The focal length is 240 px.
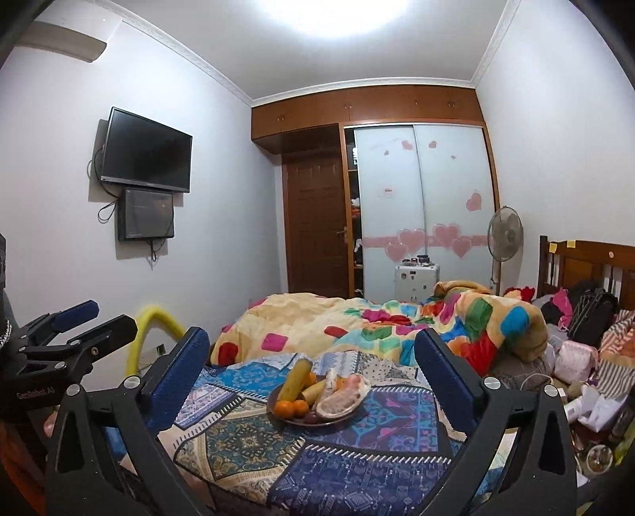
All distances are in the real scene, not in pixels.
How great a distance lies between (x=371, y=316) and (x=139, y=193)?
1.424 metres

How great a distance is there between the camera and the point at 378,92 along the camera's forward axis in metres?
2.012

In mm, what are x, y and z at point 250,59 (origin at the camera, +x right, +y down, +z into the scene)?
(-541, -1833, 1594)

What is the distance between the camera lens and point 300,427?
0.374 meters

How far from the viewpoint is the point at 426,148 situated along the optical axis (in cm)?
198.9

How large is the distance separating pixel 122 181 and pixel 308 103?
2053mm

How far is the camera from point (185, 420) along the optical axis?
366 millimetres

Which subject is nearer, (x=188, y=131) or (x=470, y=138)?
(x=188, y=131)

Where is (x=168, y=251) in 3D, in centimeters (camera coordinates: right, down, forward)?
(-93.7, -7.7, 143.1)

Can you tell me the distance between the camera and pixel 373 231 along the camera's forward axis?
2.267 m

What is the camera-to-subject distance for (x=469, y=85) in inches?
65.57

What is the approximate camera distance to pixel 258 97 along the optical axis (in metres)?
2.328

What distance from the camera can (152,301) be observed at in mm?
1270

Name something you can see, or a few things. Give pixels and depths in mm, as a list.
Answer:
- pale segments [337,399]: 392 mm
- oranges [292,409]: 378 mm

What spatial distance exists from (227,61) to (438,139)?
6.962ft

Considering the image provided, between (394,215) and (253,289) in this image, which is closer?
(394,215)

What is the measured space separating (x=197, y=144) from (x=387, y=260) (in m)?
1.962

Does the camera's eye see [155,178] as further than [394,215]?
No
